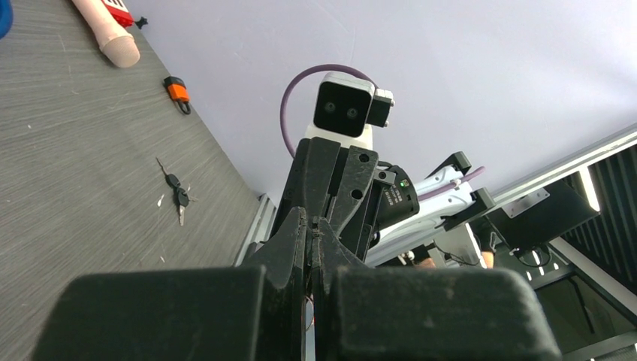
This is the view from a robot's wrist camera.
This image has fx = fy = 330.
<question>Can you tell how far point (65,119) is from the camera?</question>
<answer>about 14.5 in</answer>
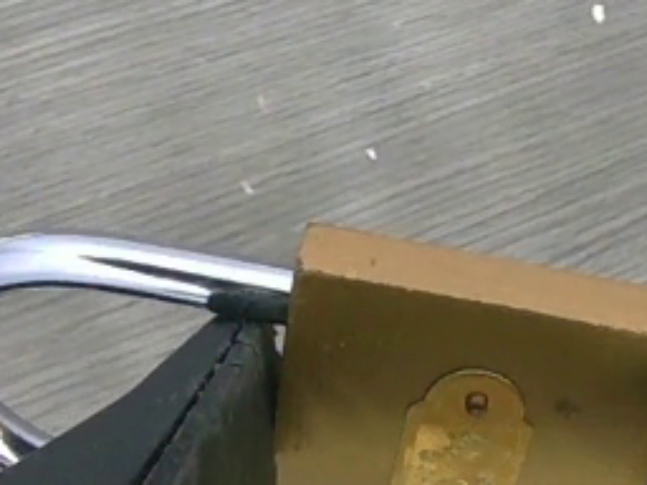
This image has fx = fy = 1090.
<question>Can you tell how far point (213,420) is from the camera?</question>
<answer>about 4.4 in</answer>
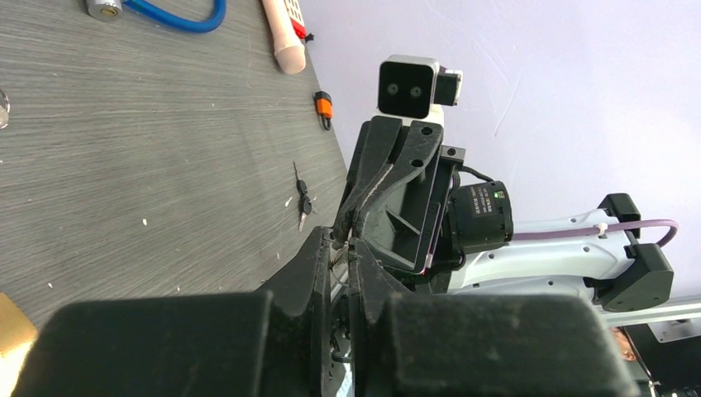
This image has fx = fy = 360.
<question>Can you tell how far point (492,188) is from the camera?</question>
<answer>about 12.3 in</answer>
